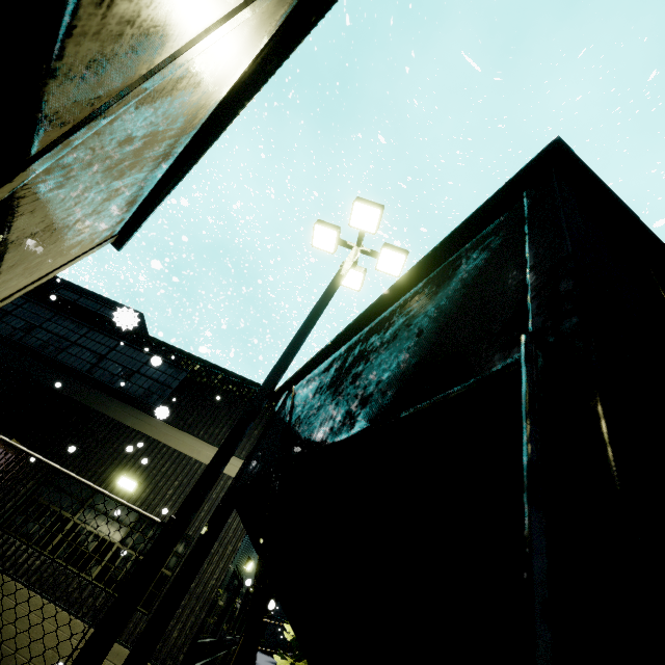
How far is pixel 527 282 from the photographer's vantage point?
1021 millimetres

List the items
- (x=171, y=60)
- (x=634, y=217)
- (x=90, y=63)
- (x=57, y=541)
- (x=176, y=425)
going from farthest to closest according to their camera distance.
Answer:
(x=176, y=425) → (x=57, y=541) → (x=634, y=217) → (x=171, y=60) → (x=90, y=63)

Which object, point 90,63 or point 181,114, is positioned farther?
point 181,114

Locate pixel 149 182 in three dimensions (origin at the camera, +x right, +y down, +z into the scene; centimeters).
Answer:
(-118, -97, 214)

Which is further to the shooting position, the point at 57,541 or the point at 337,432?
the point at 57,541

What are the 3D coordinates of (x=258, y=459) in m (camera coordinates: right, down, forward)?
(-0.59, 1.01, 2.63)

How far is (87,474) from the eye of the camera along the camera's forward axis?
820 centimetres

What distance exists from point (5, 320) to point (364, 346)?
46.1ft

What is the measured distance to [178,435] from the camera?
9141mm

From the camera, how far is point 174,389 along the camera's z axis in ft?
33.0

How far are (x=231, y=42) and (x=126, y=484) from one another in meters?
9.44

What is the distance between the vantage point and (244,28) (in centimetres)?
125

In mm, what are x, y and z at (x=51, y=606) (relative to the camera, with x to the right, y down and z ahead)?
(-5551, 5407, 6566)

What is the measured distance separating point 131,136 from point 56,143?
42 cm

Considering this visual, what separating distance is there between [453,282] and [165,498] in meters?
9.08

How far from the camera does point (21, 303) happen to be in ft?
37.7

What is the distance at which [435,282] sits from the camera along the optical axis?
1.78 metres

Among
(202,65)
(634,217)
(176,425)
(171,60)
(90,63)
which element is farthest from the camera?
(176,425)

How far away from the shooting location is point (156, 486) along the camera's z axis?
8234mm

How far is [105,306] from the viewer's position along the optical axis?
15773 mm

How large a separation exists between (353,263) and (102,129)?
23.1 ft

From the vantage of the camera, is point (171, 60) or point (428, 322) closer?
point (171, 60)

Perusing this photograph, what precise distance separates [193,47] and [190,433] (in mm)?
9555
